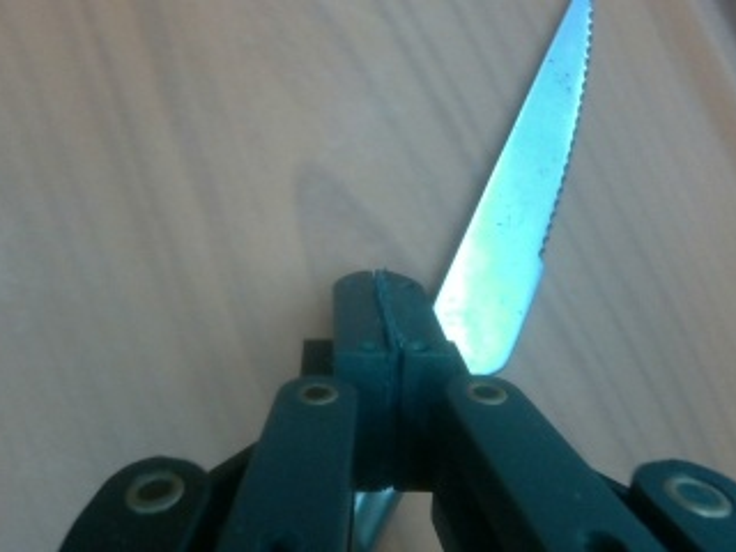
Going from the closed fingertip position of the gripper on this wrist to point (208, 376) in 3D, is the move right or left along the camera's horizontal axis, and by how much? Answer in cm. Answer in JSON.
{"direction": "left", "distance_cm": 3.5}

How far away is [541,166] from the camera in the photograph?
0.400 feet

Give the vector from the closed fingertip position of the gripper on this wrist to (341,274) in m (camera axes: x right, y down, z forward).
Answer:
(-0.006, -0.009, 0.001)

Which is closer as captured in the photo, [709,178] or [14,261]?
[14,261]

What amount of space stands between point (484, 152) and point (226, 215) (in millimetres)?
62

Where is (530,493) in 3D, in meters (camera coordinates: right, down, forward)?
(0.017, 0.023, 0.054)

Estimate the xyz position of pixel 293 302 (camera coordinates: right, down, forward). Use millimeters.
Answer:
(-17, 6, 112)

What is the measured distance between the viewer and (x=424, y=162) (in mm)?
119

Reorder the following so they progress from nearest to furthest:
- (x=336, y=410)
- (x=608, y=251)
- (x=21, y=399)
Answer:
(x=336, y=410) → (x=21, y=399) → (x=608, y=251)

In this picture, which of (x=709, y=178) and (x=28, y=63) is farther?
(x=709, y=178)

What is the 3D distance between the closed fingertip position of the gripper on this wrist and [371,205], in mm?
25

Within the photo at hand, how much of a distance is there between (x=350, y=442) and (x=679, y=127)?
11.7 centimetres

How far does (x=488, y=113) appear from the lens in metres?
0.122

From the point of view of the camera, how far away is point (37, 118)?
0.351ft

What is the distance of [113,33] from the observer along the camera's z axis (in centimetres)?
11.1

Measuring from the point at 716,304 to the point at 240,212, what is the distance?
0.377 ft

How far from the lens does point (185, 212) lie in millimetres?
110

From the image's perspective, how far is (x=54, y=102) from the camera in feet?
0.353

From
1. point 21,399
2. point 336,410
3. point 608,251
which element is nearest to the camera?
point 336,410

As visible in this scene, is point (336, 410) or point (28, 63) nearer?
point (336, 410)

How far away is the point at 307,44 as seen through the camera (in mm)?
117

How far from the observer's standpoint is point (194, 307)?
0.109 metres

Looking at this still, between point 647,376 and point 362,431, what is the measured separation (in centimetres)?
8.0

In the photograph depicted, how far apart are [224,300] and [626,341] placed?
9.4 centimetres

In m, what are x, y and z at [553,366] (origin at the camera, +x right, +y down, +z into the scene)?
(0.042, 0.021, 0.119)

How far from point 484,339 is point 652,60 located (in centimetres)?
8.3

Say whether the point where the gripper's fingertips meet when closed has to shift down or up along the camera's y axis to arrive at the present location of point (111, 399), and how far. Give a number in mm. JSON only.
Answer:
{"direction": "down", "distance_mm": 18}
